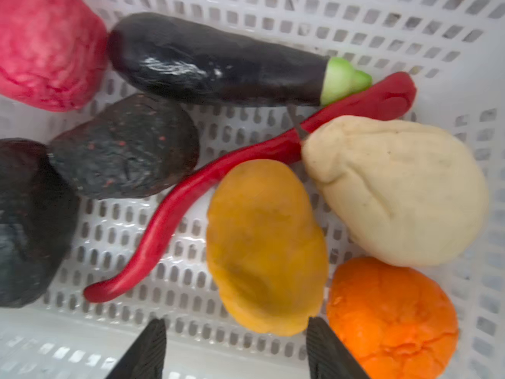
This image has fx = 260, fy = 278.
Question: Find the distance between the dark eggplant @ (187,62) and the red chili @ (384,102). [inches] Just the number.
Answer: 4.6

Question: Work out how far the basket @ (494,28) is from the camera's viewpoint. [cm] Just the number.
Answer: 12.6

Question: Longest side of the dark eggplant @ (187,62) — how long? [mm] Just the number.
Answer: 139

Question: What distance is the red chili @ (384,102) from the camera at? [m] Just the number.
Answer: 0.155

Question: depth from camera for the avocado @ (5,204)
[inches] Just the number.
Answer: 5.0

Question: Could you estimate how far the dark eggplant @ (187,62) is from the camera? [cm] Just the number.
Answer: 14.0

